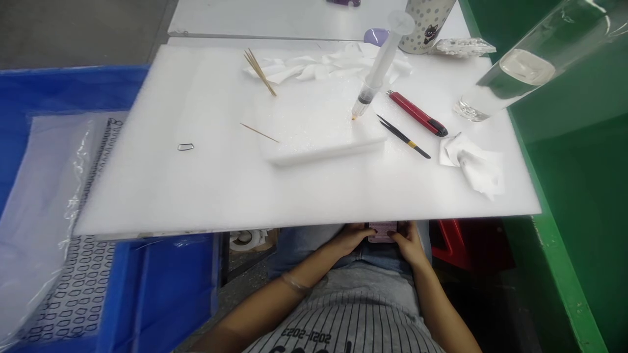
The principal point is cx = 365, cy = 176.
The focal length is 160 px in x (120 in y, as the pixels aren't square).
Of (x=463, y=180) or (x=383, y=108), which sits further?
(x=383, y=108)

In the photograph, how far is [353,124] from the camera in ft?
0.64

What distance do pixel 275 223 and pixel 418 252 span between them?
275 millimetres

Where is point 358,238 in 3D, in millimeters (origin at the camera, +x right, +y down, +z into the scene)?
(-13, 163, 307)

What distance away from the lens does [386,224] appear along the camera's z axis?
0.36 m

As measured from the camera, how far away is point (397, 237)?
1.044 ft

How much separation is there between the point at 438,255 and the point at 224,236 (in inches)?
29.27

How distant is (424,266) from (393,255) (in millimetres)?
72

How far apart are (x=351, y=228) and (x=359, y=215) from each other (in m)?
0.14

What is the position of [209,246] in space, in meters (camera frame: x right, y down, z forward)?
(-0.376, 0.224, 0.377)

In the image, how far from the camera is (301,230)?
30.1 centimetres

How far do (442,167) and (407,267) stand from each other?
0.968ft

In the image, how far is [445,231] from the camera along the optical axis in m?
0.56

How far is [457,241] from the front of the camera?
52.2cm

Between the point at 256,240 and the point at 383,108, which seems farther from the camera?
the point at 256,240

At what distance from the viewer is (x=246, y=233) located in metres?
0.67

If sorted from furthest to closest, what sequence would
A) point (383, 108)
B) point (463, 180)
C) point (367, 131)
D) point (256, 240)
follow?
point (256, 240) > point (383, 108) > point (463, 180) > point (367, 131)

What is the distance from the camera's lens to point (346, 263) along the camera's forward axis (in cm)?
31.3

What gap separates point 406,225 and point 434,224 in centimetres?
31.5

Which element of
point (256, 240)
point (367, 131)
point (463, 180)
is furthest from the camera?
point (256, 240)

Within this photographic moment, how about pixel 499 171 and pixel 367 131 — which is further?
pixel 499 171

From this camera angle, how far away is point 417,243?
12.66 inches

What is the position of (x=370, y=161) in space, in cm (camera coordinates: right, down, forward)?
(0.8, -2.8, 22.4)
